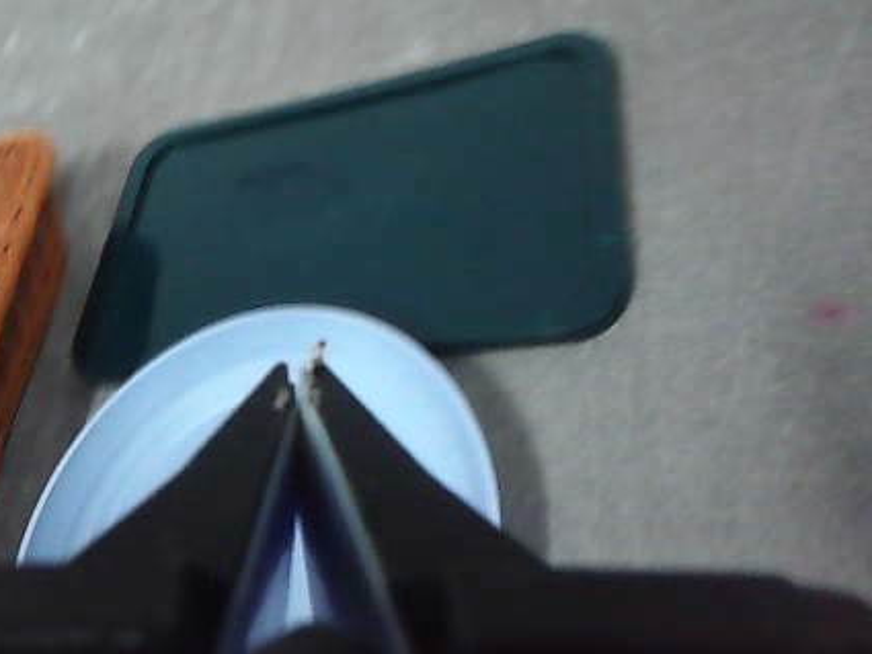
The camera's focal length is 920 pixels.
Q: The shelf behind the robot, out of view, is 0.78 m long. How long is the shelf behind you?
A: 0.78 m
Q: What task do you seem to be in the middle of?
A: Possibly picking from or placing into a round dish
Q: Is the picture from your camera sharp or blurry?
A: It is rather blurry, with soft edges and little fine detail.
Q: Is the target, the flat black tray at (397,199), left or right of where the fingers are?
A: Right.
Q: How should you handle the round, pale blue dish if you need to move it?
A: Grip it gently by the rim and keep it level so nothing inside spills.
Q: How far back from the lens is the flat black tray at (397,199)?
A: 41.9cm.
